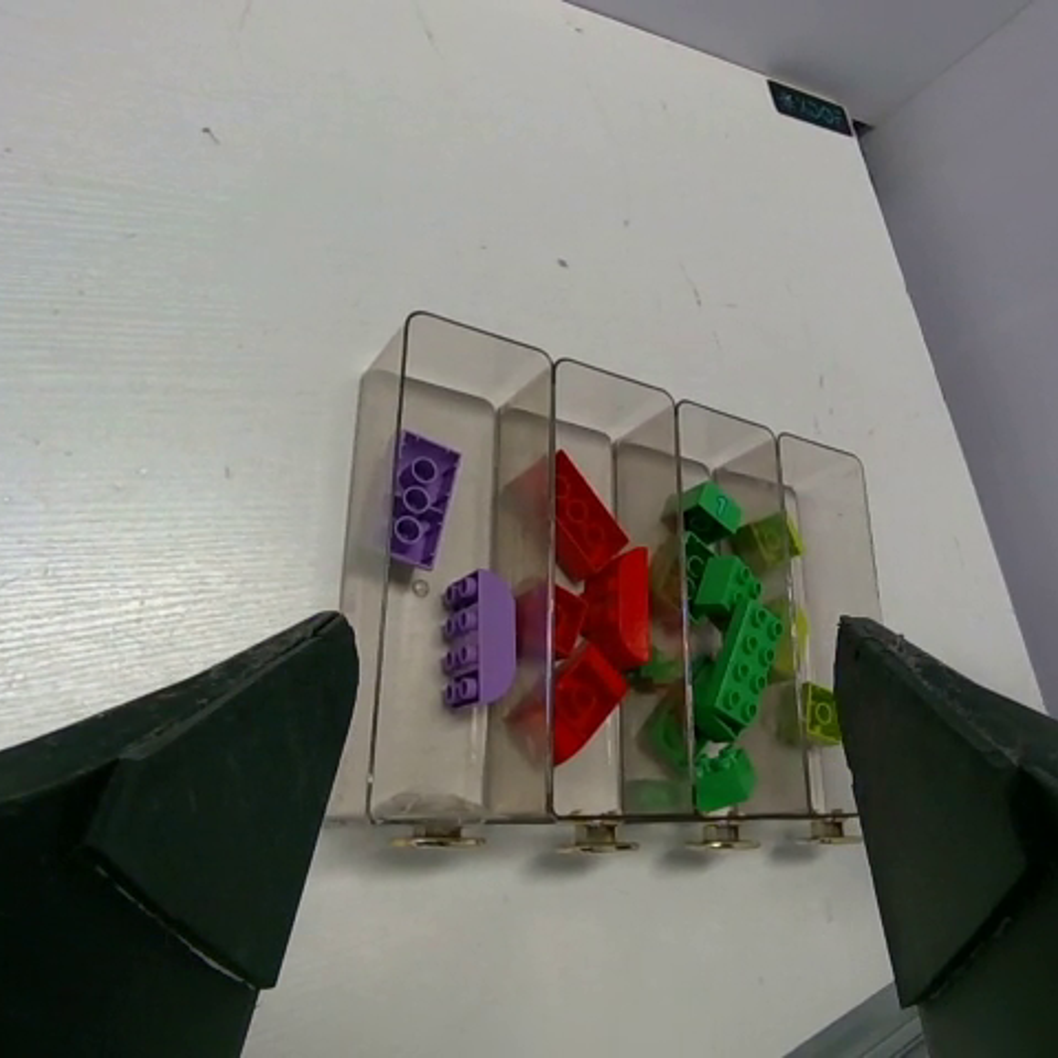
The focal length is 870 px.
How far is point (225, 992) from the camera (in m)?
0.102
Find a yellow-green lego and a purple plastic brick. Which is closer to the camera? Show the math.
Yellow-green lego: pixel (768, 541), depth ≈ 52.1 cm
Purple plastic brick: pixel (479, 627), depth ≈ 40.2 cm
Depths: 40.2 < 52.1
Closer to the camera: purple plastic brick
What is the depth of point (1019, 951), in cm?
7.9
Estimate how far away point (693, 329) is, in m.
0.599
